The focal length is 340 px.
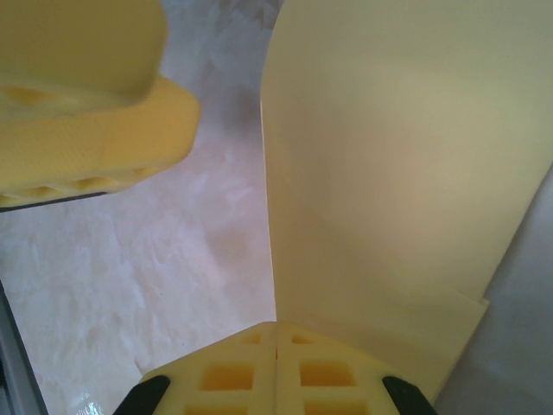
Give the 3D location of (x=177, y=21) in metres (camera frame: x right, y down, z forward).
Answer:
(-0.063, -0.120, 0.213)

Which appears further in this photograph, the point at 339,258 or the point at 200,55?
the point at 200,55

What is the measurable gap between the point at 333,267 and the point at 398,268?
0.074ft

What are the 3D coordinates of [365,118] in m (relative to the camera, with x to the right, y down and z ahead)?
(0.032, -0.033, 0.123)

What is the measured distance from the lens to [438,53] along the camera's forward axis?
11.1 cm

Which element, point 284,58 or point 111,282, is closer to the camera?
point 284,58

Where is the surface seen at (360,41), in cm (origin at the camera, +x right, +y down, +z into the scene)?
(3.2, -6.5, 13.0)

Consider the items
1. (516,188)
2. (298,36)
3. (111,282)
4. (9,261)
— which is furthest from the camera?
(9,261)

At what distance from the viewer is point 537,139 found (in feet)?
0.300

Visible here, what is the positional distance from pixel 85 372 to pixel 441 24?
247mm

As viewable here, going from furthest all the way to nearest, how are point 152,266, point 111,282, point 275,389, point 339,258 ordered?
point 111,282, point 152,266, point 339,258, point 275,389

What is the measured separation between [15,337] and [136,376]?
169mm

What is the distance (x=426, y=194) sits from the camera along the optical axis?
0.347 feet

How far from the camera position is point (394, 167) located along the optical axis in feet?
0.372

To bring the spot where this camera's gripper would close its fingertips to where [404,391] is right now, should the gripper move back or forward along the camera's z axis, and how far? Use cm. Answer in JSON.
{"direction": "back", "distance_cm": 3.5}

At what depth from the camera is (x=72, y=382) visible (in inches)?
8.14

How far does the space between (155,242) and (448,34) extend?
0.161m

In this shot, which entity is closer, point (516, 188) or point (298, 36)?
point (516, 188)

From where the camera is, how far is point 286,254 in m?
0.133

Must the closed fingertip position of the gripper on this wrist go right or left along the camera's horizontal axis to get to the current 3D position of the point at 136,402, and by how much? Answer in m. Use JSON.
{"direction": "left", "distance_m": 0.024}

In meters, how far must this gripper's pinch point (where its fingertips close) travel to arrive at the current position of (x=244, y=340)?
0.017

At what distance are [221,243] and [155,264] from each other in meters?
0.049

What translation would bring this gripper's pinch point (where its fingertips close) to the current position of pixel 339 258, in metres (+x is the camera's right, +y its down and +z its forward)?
(0.021, -0.019, 0.026)

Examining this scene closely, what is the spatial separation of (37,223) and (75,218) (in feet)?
0.227

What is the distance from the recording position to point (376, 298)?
109 mm

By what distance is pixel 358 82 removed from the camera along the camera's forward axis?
128 millimetres

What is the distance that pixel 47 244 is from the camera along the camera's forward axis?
265 millimetres
